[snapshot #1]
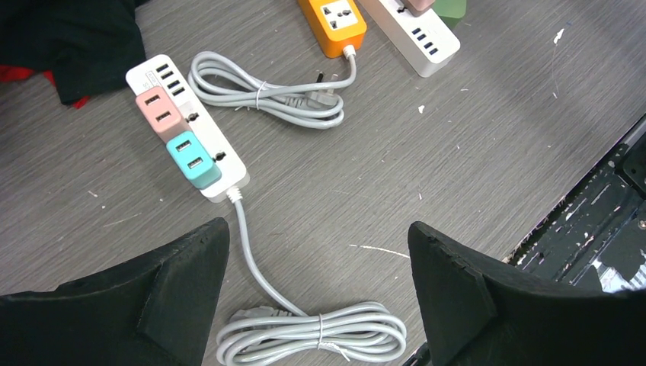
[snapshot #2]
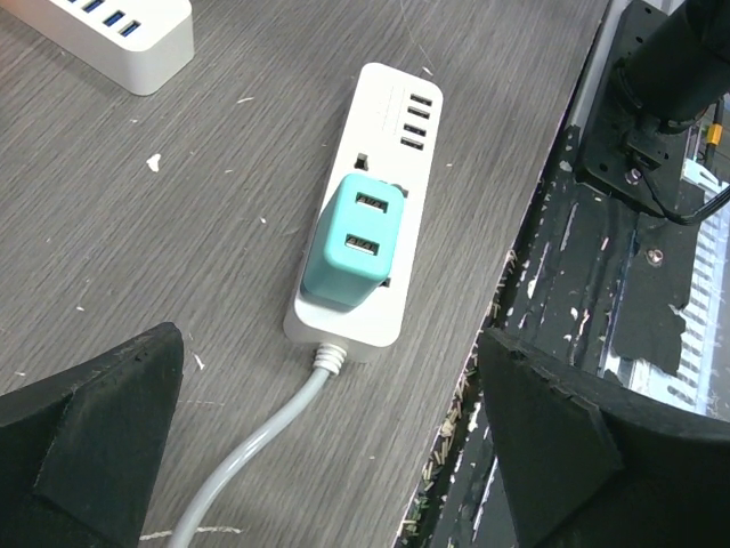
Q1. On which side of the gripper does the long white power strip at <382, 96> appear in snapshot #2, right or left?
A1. Right.

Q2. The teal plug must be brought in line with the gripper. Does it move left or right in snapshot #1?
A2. Right.

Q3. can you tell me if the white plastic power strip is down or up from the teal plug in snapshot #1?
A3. Up.

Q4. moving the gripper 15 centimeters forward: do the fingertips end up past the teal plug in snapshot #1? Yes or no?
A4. Yes.

